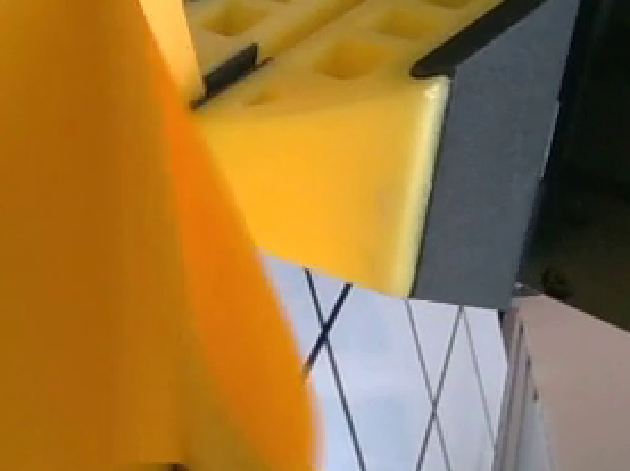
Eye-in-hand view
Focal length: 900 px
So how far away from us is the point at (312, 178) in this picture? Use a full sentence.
In camera coordinates, the point at (312, 178) has a depth of 12.9 centimetres.
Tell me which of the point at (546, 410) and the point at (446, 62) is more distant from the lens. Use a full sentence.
Of the point at (546, 410) and the point at (446, 62), the more distant from the viewpoint is the point at (546, 410).
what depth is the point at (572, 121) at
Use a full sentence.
The point at (572, 121) has a depth from the camera of 17.4 centimetres.
